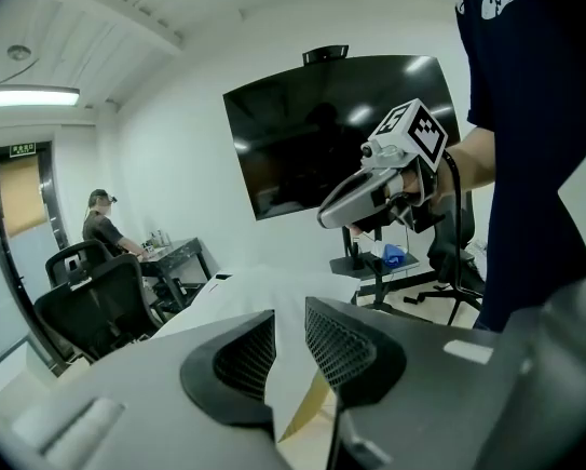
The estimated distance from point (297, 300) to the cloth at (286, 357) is 0.13m.
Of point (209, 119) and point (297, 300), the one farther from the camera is point (209, 119).
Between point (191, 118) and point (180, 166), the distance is 0.46m.
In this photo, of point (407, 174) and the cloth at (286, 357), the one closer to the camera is point (407, 174).
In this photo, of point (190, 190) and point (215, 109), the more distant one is point (190, 190).
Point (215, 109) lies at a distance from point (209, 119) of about 0.09m.
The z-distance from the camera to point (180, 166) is 1.27m.
